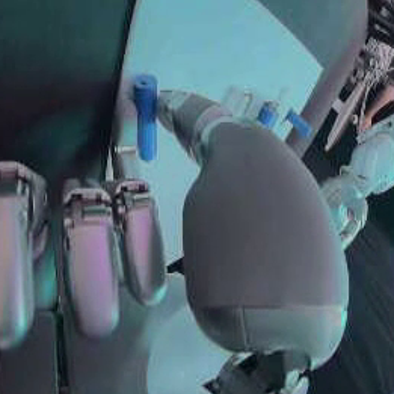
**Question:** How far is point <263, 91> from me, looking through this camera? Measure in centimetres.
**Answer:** The camera is 21.9 centimetres from point <263, 91>.

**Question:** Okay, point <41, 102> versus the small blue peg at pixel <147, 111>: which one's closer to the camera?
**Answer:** I'd say point <41, 102>.

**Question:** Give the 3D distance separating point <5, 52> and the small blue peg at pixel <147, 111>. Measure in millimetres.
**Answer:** I'd say 81 millimetres.

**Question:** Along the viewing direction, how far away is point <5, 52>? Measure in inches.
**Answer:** About 2.1 inches.

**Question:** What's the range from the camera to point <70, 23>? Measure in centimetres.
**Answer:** I'd say 6.7 centimetres.

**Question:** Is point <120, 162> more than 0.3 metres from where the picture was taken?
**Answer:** no

